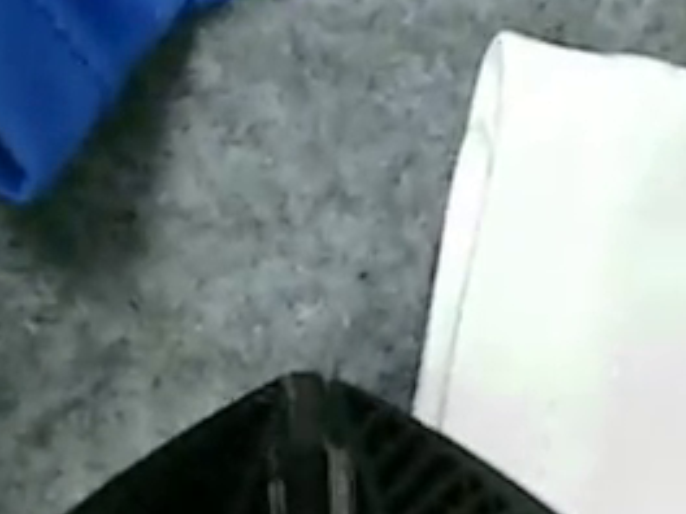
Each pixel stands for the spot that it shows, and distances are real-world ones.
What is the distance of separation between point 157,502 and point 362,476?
0.063ft

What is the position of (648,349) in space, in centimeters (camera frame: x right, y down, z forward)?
(3.5, 1.1, 13.5)

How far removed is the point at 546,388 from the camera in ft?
0.443

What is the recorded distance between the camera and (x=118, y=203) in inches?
5.24

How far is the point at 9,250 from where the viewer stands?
133mm

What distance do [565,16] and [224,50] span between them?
1.53 inches

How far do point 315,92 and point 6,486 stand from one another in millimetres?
56

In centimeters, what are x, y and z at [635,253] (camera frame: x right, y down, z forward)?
(3.3, 0.0, 13.5)

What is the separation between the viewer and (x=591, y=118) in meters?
0.134

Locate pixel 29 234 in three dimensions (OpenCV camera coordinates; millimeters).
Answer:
(-35, -2, 133)

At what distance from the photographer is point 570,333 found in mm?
135

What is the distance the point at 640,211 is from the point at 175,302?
2.12 inches

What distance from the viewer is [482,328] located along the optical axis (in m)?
0.135

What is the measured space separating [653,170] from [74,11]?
0.066 m

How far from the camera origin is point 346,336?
0.443ft

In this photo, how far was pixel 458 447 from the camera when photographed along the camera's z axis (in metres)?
0.114

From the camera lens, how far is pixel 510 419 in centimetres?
13.5

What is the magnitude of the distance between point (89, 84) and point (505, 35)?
4.8cm
